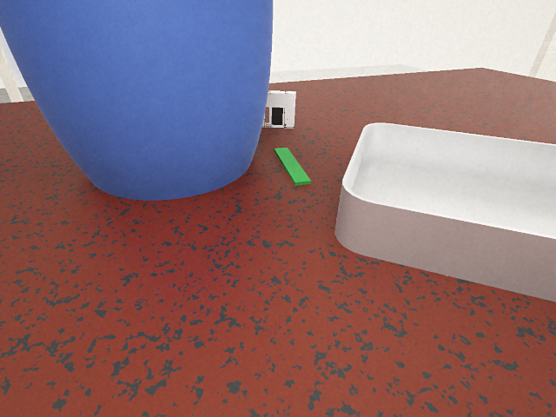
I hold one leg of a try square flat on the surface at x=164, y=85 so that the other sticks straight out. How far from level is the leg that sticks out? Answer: 3°.
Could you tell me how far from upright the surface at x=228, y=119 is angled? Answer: 9°.
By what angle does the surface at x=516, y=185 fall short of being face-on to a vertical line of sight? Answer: 1°.
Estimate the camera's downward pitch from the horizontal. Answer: 33°.
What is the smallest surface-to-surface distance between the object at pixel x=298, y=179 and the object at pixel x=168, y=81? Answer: 3cm.
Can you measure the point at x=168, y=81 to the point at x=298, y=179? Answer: 17cm.
